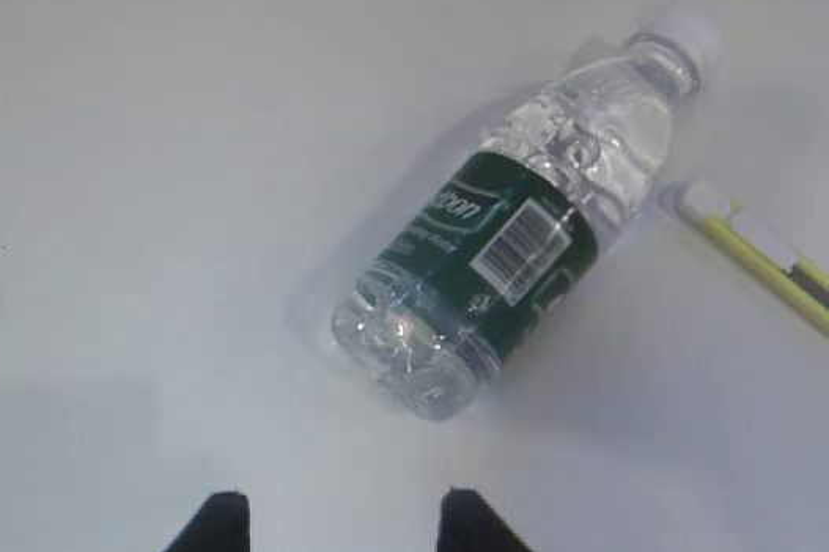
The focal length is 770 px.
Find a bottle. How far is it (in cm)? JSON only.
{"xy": [545, 195], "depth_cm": 26.1}
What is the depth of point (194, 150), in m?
0.338
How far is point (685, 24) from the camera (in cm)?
28.9
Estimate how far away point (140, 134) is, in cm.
34.1
